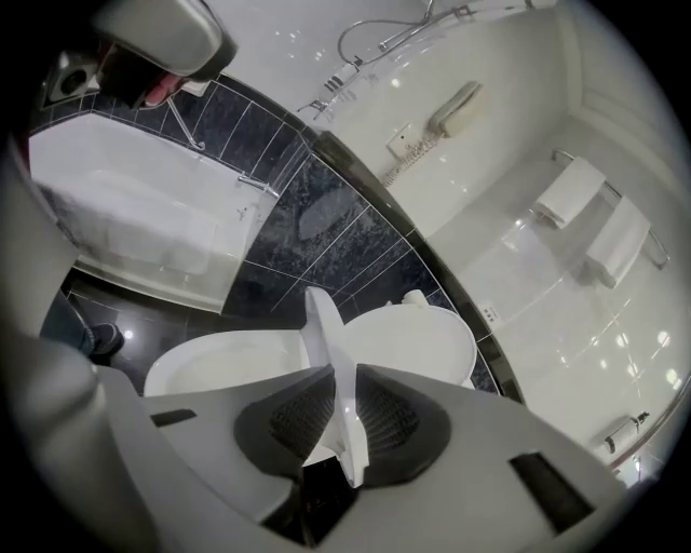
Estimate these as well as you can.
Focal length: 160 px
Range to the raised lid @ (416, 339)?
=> About 16.1 in.
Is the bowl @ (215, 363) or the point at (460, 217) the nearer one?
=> The bowl @ (215, 363) is in front.
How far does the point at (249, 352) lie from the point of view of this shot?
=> Looks like 15.4 in.
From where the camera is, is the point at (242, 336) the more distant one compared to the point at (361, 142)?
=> Yep.
